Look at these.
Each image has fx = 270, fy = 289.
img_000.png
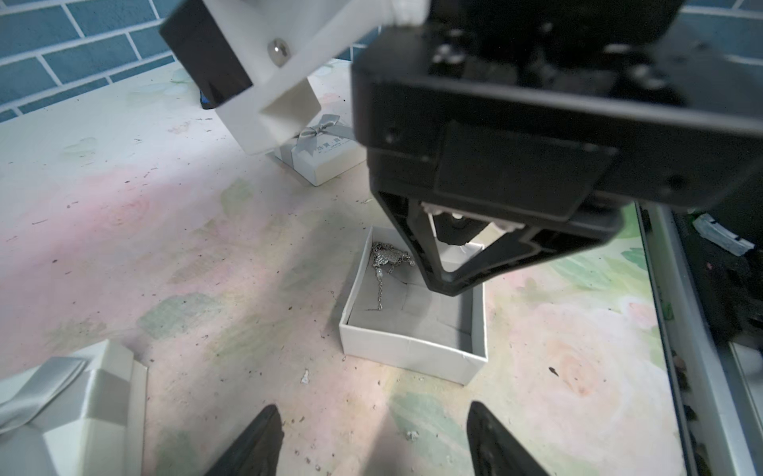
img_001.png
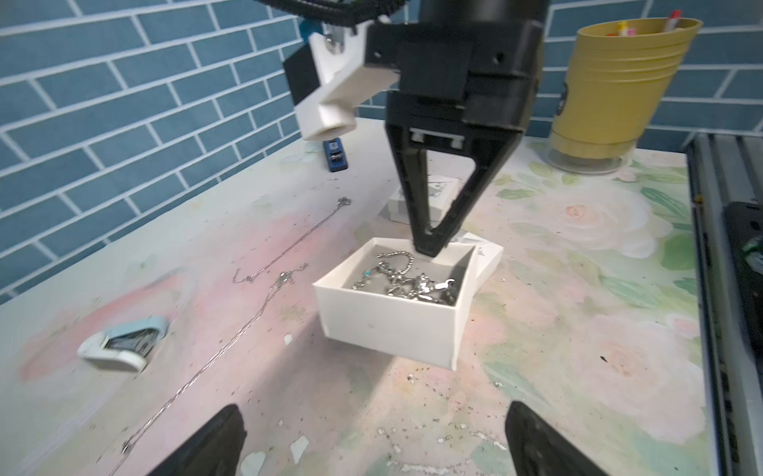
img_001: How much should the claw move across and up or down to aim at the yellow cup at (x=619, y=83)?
29.4cm to the right, 11.6cm up
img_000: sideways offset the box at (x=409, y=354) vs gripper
1.8cm to the right
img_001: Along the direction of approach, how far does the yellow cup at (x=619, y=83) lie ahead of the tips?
About 31.0cm
